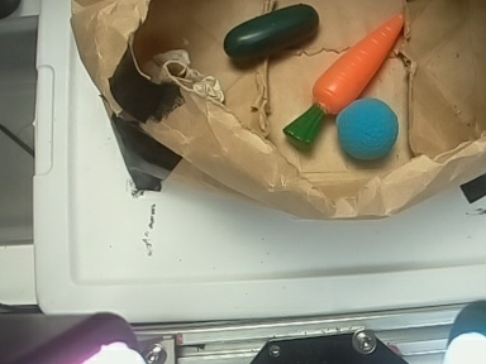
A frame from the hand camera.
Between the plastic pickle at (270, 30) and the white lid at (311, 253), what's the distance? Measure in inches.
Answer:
Approx. 6.1 inches
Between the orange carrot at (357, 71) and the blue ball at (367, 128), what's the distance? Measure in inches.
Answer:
Approx. 1.8 inches
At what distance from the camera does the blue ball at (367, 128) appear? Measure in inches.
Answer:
Approx. 10.5 inches
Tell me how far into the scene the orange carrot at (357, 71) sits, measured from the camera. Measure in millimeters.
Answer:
Approx. 284 millimeters
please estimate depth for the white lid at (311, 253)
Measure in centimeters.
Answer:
Approx. 29.3 centimeters
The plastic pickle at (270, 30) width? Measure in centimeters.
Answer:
Approx. 2.8 centimeters
